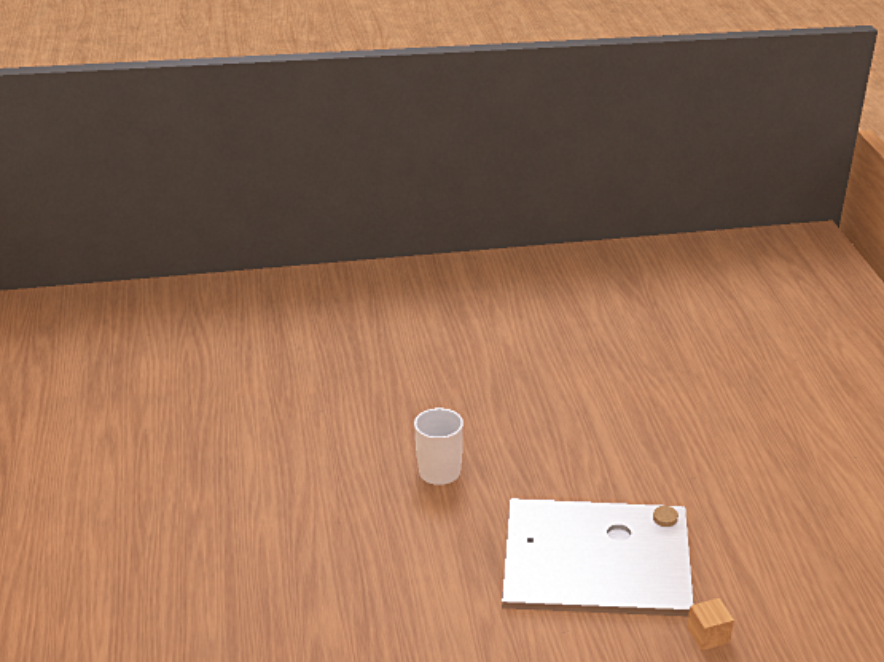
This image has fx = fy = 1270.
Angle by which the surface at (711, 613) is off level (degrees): 0
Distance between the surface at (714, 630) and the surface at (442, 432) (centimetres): 35.7
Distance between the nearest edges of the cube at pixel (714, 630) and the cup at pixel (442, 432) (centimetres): 29.0
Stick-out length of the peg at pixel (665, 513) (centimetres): 0.6
